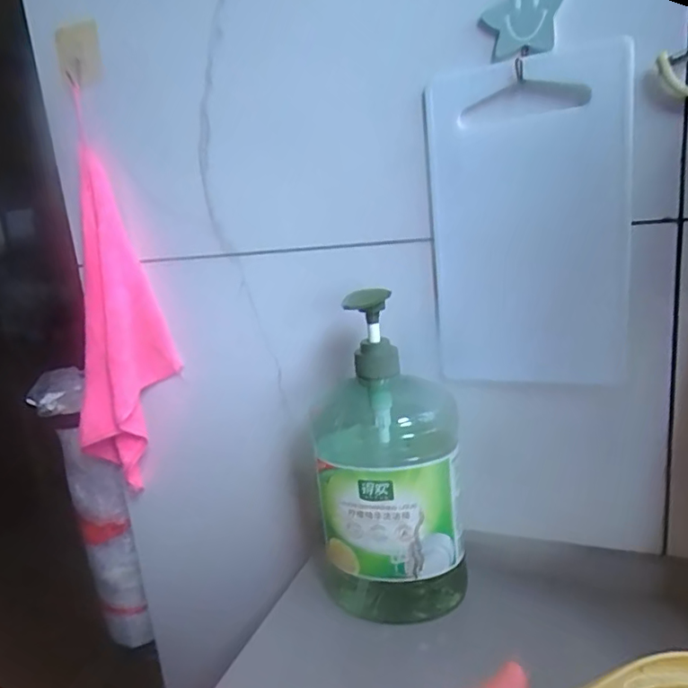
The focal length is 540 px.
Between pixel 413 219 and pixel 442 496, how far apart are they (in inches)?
9.11

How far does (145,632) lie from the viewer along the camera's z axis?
0.74m

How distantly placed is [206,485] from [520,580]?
0.37m

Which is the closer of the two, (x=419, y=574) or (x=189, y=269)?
(x=419, y=574)

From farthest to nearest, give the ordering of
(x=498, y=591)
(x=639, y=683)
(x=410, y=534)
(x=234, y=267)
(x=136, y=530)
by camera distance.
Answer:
(x=136, y=530)
(x=234, y=267)
(x=498, y=591)
(x=410, y=534)
(x=639, y=683)

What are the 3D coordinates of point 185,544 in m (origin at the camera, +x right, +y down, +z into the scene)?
(-0.202, 0.256, 0.687)

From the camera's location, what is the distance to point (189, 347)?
1.986 feet

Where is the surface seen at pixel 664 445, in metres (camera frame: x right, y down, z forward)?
(0.270, 0.086, 0.455)

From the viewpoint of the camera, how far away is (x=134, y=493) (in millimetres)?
681

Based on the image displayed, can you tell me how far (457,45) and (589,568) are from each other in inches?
17.52

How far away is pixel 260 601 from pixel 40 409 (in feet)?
1.16

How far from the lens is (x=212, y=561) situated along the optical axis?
2.217 feet

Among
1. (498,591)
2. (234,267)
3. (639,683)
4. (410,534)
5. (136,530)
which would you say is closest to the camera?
(639,683)

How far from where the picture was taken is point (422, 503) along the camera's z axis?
42.1 centimetres

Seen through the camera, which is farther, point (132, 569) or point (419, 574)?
point (132, 569)

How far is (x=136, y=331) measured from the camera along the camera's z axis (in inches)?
23.37

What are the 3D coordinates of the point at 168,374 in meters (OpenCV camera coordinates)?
(-0.201, 0.034, 0.616)

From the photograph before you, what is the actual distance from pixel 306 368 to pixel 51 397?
329 millimetres

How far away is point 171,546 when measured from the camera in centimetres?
69.7

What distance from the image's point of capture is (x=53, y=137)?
59.7 centimetres

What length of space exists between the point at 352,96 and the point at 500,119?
0.468 ft

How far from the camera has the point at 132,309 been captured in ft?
1.95

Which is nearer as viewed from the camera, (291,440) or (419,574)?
(419,574)
